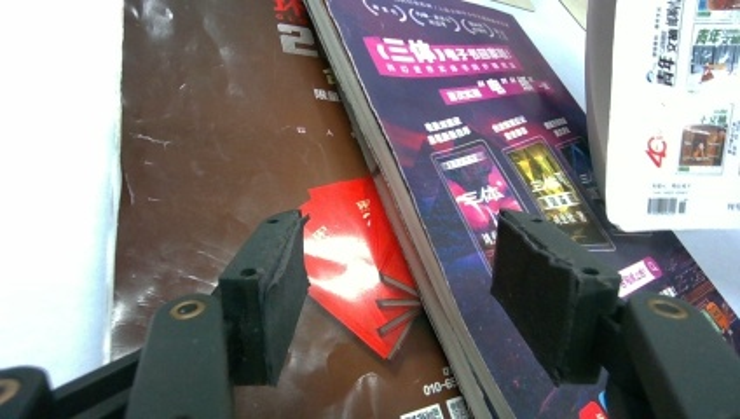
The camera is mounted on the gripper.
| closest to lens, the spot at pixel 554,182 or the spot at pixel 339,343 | The spot at pixel 339,343 |
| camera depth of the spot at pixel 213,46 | 6.6 in |
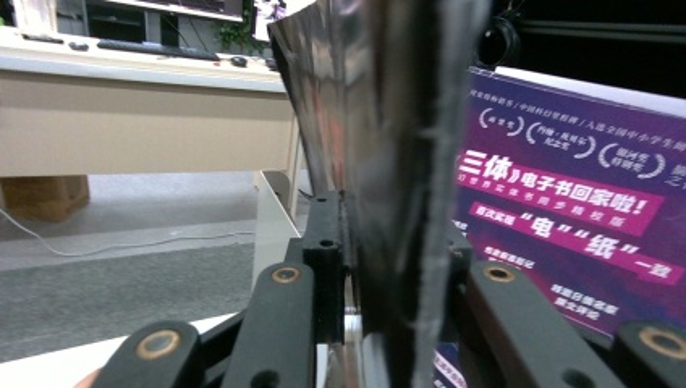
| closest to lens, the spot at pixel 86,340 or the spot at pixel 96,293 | The spot at pixel 86,340 |
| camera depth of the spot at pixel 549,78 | 9.2 in |
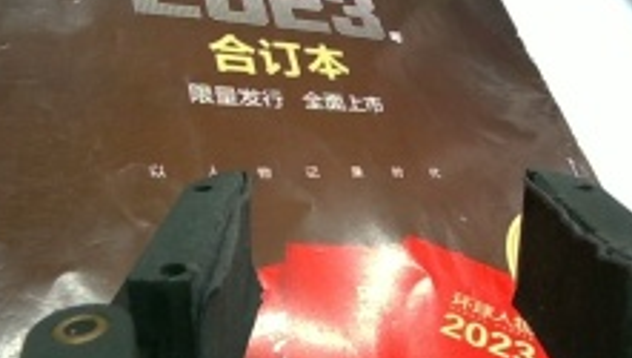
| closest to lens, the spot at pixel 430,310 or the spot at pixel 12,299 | The spot at pixel 12,299 |
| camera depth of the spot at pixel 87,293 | 4.7 in |
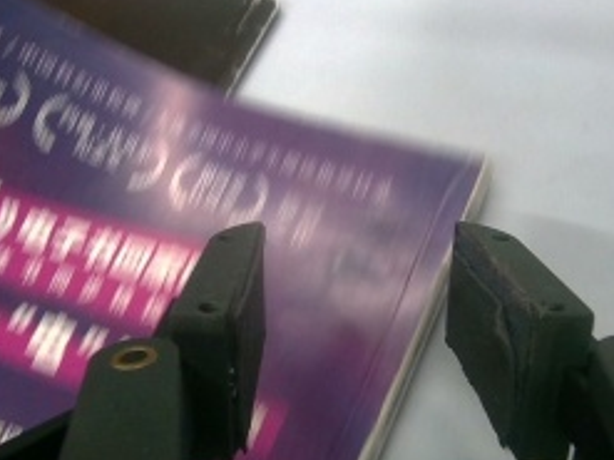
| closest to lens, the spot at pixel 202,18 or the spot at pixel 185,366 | The spot at pixel 185,366 |
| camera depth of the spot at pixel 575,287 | 4.5 in |
